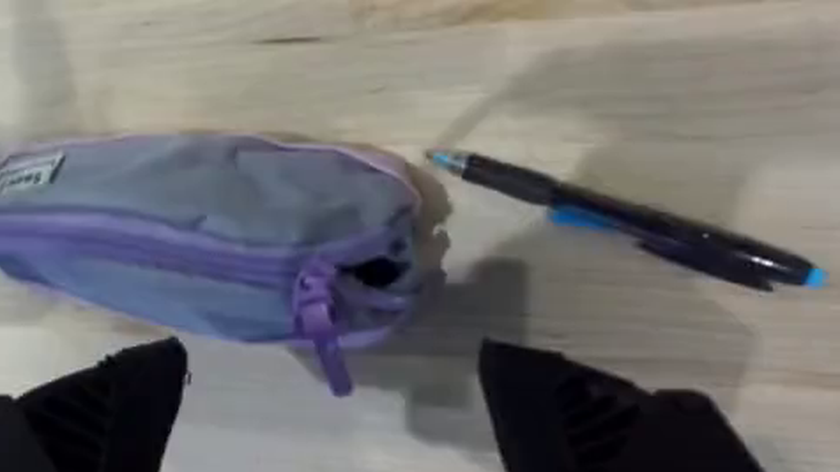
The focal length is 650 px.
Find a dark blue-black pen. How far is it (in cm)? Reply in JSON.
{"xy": [621, 220], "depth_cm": 24.6}
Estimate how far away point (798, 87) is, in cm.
22.6
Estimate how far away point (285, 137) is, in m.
0.288
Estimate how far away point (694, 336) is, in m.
0.252
